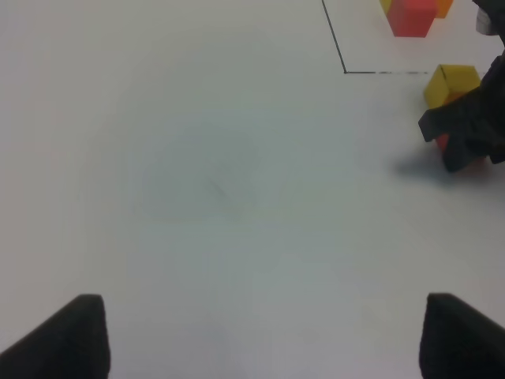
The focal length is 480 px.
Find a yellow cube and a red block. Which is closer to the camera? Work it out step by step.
Yellow cube: at (453, 80), depth ≈ 47.2 cm
Red block: at (411, 17), depth ≈ 54.7 cm
Comparison: 47.2 < 54.7
Closer to the camera: yellow cube
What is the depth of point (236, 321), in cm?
35.5
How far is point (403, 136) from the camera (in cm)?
47.8
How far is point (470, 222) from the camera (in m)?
0.43
